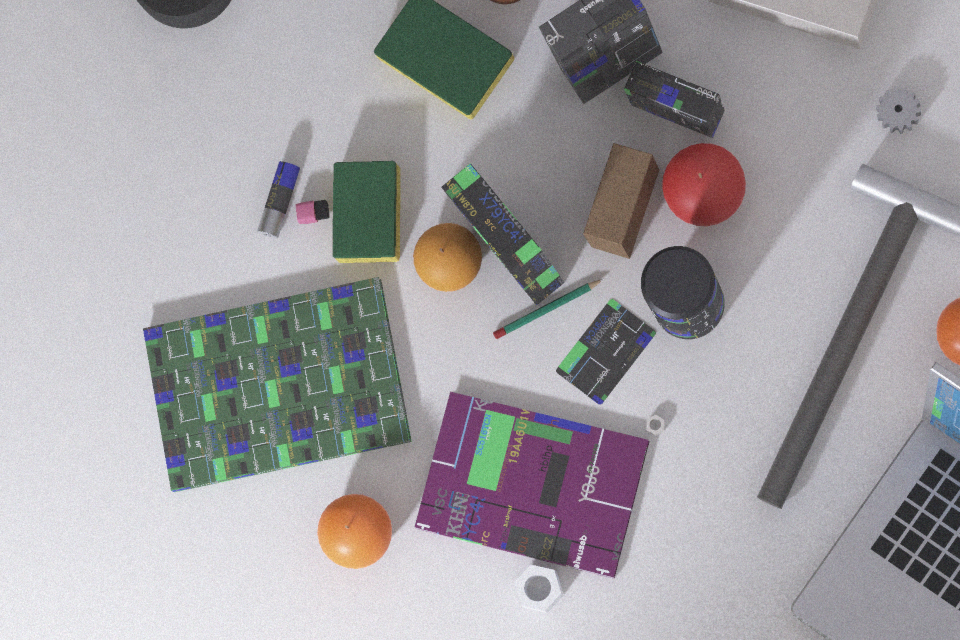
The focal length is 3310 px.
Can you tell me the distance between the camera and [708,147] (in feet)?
9.90

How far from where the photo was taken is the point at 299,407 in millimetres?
3080

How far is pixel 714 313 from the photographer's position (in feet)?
9.82

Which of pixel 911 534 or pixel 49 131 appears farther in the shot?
pixel 49 131

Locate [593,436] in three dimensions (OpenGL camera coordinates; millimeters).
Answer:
(104, -107, -3037)

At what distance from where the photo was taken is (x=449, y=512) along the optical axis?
304.6cm

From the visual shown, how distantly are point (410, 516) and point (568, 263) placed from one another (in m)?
0.28

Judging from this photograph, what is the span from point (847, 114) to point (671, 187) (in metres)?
0.19

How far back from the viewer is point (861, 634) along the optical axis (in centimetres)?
296.9

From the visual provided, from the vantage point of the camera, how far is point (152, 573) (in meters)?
3.09

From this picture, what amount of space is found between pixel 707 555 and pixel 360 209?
0.46 meters

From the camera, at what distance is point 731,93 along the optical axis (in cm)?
308.1

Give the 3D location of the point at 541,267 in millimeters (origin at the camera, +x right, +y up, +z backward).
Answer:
(55, 47, -2967)

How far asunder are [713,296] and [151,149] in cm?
58.0

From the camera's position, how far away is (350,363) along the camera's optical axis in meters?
3.08

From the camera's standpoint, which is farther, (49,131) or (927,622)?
(49,131)
